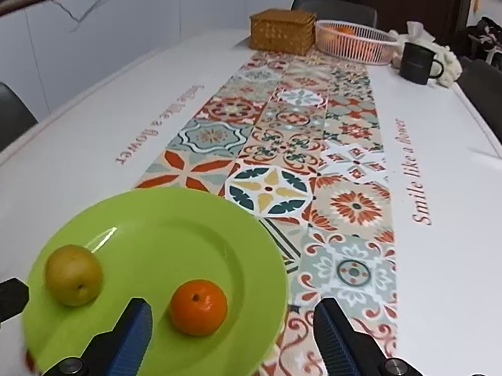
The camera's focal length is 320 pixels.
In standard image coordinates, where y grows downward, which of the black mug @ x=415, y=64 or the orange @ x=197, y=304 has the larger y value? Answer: the orange
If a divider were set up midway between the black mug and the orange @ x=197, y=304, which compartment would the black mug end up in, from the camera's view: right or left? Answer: right
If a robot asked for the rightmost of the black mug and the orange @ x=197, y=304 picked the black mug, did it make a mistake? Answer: no
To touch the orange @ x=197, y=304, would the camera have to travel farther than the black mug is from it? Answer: no
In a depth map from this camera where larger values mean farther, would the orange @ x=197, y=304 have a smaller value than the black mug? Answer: yes
